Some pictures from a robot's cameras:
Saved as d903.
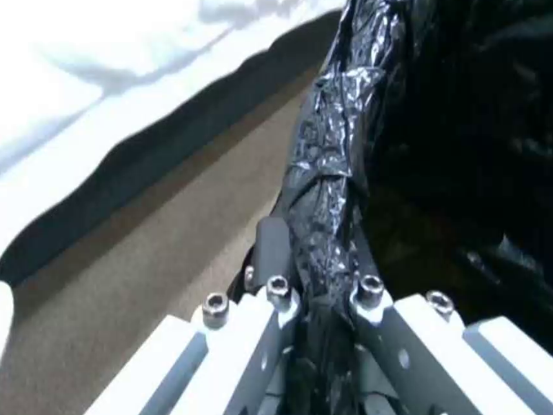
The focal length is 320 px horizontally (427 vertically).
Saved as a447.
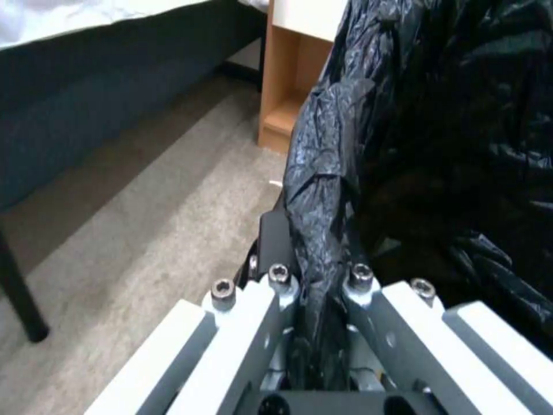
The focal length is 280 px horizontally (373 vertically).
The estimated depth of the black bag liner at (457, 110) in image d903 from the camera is nineteen centimetres.
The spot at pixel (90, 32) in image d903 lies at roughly twenty-one centimetres from the camera.
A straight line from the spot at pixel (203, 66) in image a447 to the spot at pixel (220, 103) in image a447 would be thirty-seven centimetres long.
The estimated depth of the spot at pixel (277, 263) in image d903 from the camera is eleven centimetres.
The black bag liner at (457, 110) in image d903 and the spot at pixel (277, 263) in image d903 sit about fifteen centimetres from each other.
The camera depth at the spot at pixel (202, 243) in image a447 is sixty-two centimetres.
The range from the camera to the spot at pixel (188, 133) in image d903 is forty-two centimetres.
